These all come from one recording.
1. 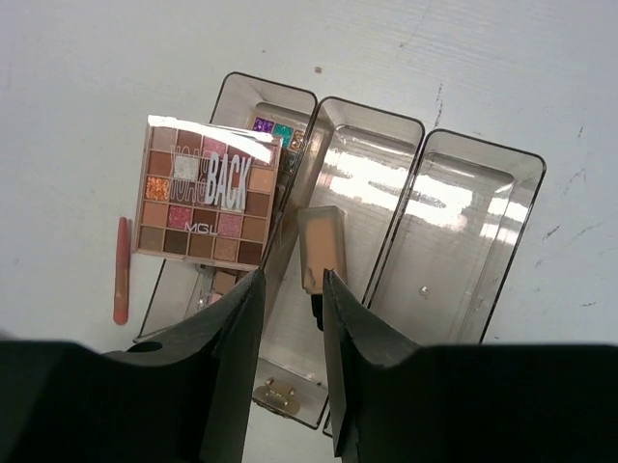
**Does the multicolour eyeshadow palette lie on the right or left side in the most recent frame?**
left

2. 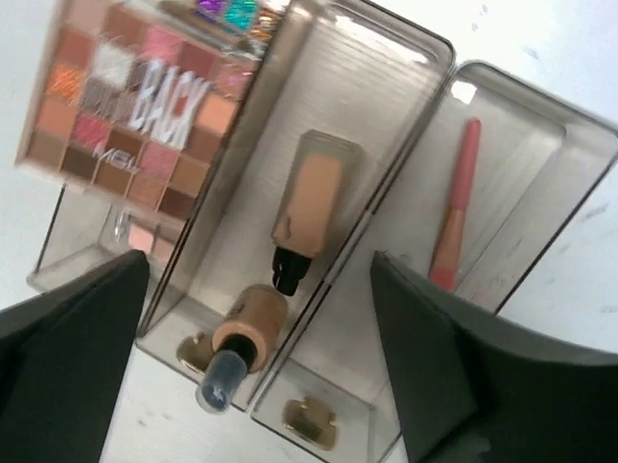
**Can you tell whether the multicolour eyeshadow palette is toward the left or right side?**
left

